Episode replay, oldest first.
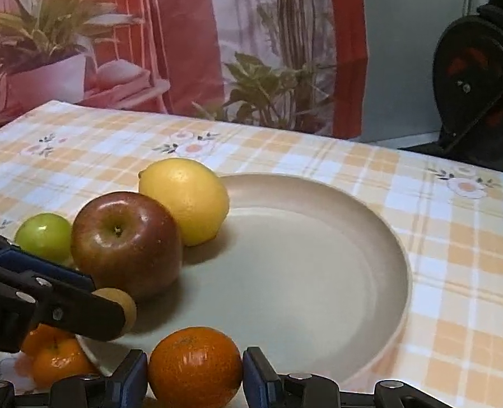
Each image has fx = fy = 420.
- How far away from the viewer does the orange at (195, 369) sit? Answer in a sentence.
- The depth at the orange at (195, 369) is 12.6 cm.
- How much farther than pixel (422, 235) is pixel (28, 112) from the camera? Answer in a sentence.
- The depth of pixel (28, 112) exceeds that of pixel (422, 235) by 31.7 cm.
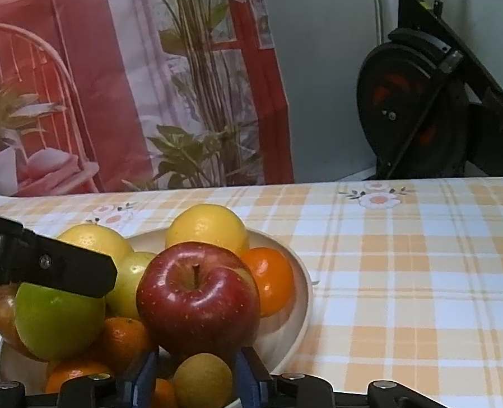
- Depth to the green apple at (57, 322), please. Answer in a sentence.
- The depth of the green apple at (57, 322) is 16.5 cm.
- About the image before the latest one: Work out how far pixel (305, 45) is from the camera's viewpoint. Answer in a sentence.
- Judging by eye, pixel (305, 45) is 86.8 cm from the camera.
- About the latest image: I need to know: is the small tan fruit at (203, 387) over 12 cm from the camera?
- Yes.
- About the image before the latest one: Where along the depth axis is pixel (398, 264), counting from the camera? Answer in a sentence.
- The z-distance from the camera to pixel (398, 264) is 22.8 cm.
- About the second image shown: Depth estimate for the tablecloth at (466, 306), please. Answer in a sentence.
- From where the picture was taken, the tablecloth at (466, 306) is about 22.3 cm away.
